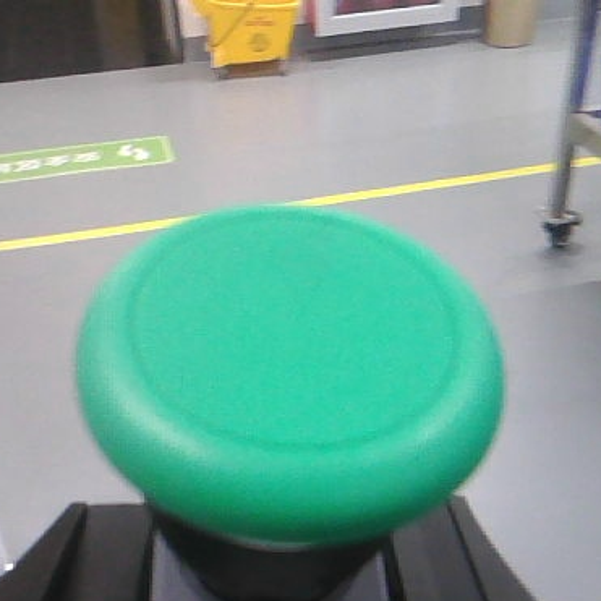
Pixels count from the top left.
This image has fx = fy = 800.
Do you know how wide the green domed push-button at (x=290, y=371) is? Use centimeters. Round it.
~4 centimeters
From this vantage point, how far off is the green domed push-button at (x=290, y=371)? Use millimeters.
~77 millimeters
